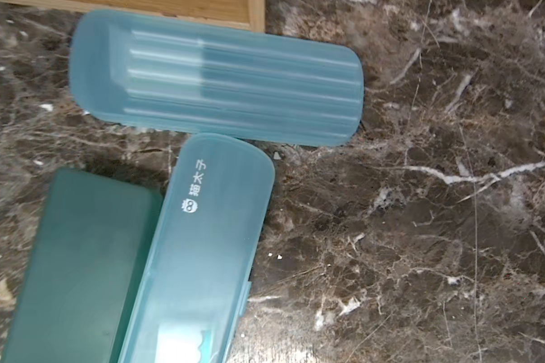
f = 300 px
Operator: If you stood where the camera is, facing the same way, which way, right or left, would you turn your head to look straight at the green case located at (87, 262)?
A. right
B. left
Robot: B
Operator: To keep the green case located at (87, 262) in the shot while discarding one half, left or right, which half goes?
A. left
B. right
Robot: B
